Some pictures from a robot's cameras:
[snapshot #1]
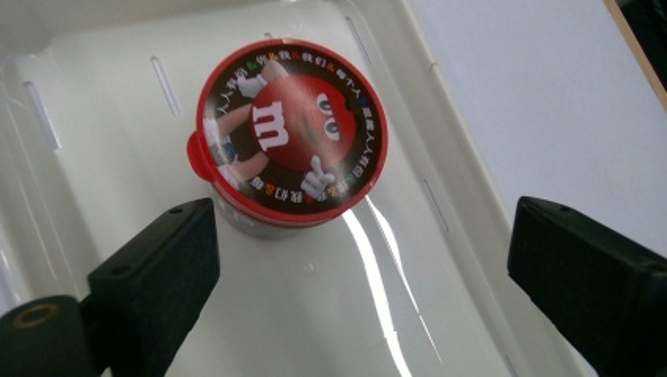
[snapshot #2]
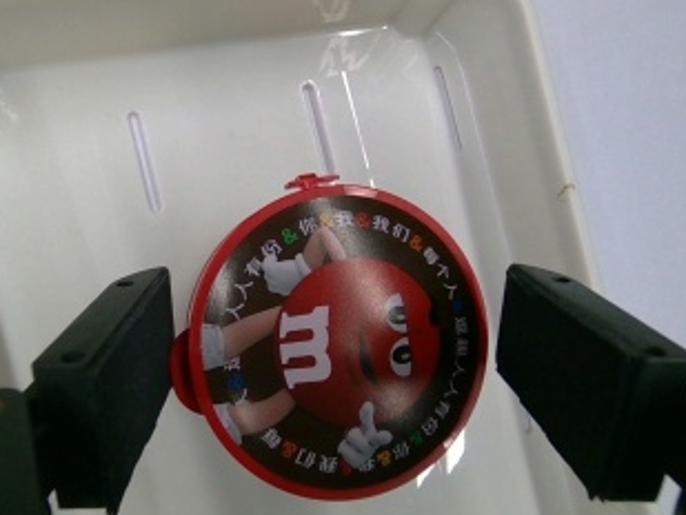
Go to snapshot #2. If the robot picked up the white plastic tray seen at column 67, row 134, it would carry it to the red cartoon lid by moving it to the right in the frame.
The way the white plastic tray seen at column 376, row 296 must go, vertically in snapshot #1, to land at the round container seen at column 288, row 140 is up.
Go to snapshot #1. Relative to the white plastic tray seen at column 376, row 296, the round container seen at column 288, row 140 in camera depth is closer.
